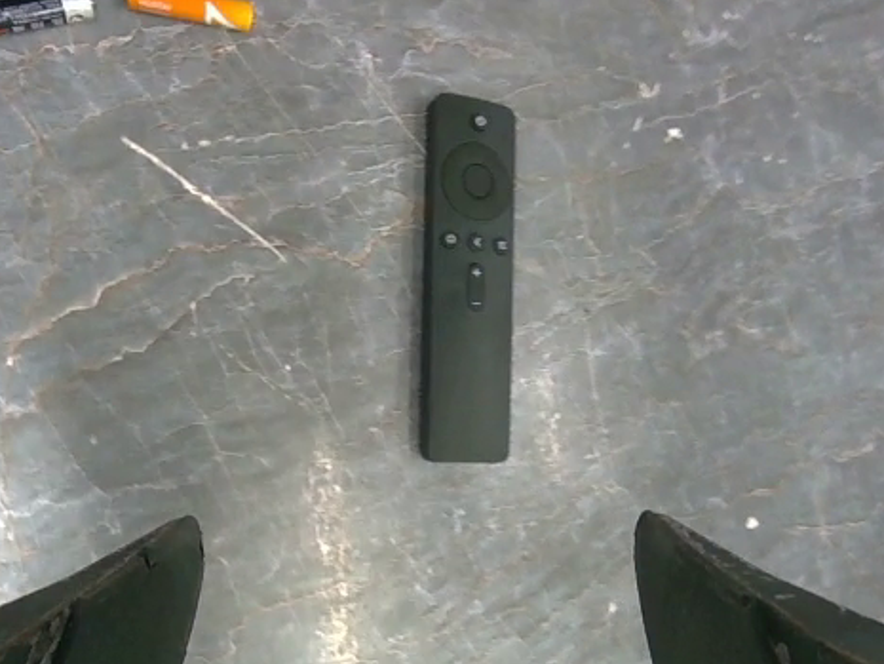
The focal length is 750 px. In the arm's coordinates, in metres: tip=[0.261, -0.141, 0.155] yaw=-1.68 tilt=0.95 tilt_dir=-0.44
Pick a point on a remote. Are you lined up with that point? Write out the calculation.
Remote: at (468, 160)
Spot straight below the gripper: (261, 494)
Offset right in the picture ~ 0.082 m
Offset up in the picture ~ 0.135 m
Picture right, in the arm's axes = (cos(yaw), sin(yaw)) = (cos(-1.68), sin(-1.68)) = (-0.109, -0.994)
Picture up, in the arm's axes = (-sin(yaw), cos(yaw)) = (0.994, -0.109)
Move = offset right * picture right + offset up * picture up = 0.082 * (-0.109, -0.994) + 0.135 * (0.994, -0.109) = (0.125, -0.096) m
Target = tip + move = (0.261, -0.141) + (0.125, -0.096) = (0.386, -0.237) m
Length of the move = sqrt(0.125**2 + (-0.096)**2) = 0.158 m
Lined up (within 0.02 m)? 0.158 >= 0.02, so no
